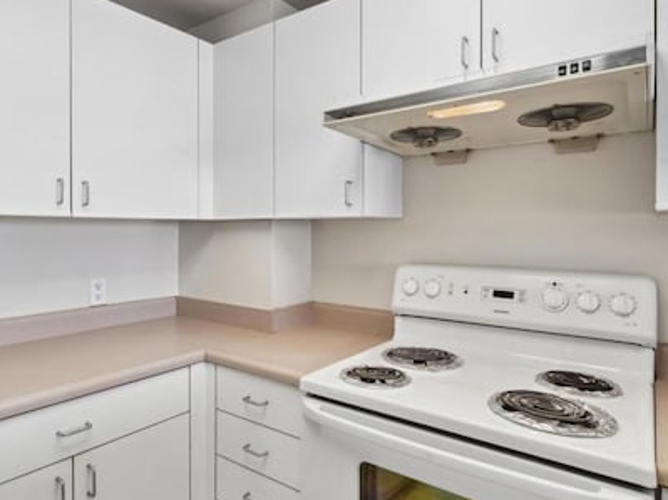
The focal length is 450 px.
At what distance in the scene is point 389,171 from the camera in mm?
1732

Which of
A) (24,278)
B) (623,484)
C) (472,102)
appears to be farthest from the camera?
(24,278)

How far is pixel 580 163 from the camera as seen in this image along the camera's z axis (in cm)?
150

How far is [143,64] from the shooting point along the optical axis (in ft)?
5.38

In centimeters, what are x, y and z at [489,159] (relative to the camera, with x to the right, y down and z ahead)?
(55, -33, 165)

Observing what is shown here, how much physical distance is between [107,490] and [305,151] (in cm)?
125

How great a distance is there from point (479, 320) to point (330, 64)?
1022mm

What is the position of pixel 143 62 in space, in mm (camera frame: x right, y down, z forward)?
(-725, -712, 1640)

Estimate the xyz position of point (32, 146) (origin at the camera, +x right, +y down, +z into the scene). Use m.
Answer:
(-0.95, -0.33, 1.35)

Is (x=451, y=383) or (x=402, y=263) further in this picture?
(x=402, y=263)

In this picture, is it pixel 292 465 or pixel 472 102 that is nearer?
pixel 472 102

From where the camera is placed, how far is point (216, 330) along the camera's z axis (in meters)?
1.92

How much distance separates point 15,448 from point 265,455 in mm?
687

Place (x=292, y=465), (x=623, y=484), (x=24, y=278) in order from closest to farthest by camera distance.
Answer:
(x=623, y=484) < (x=292, y=465) < (x=24, y=278)

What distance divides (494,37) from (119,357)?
5.04 ft

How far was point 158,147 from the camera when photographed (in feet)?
5.61

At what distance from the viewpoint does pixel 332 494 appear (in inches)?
49.5

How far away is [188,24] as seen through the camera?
84.3 inches

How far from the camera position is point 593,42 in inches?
45.4

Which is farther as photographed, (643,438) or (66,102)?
(66,102)

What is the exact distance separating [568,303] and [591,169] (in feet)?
1.42

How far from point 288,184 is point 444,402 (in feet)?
3.08

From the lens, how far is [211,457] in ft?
5.18
